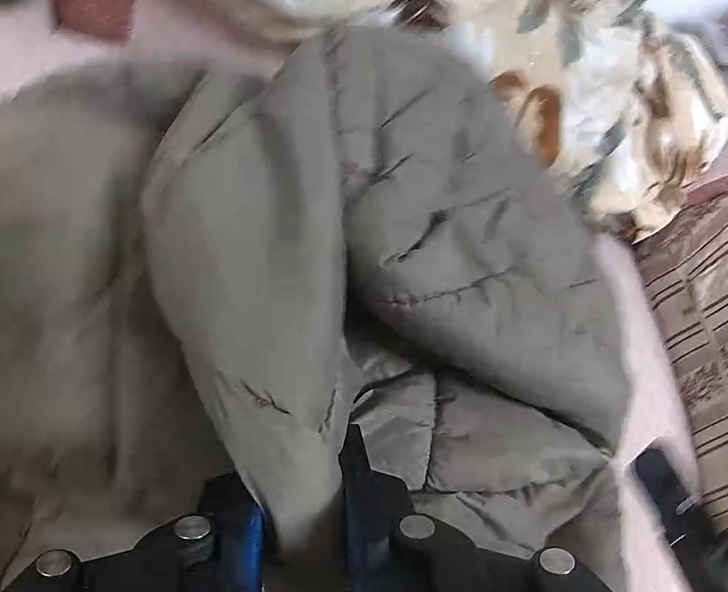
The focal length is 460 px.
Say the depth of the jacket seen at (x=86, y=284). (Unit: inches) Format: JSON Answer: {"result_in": 5.7}
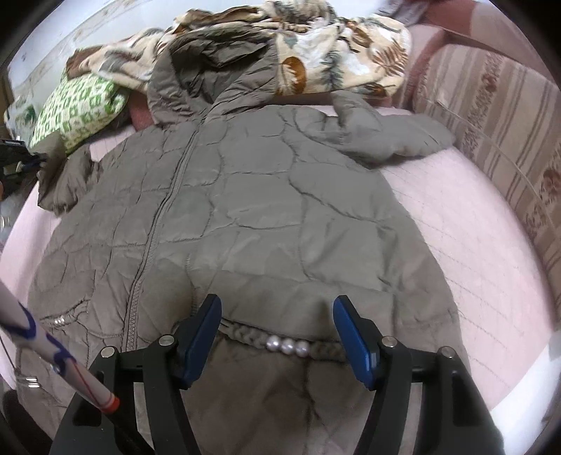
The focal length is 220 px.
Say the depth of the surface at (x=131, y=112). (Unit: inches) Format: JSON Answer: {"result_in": 17.4}
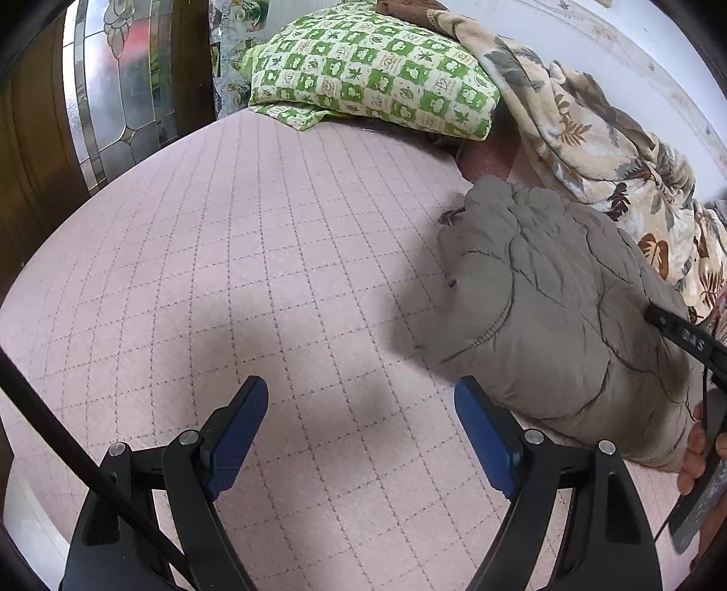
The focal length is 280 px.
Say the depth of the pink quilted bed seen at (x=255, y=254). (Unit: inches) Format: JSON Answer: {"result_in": 9.5}
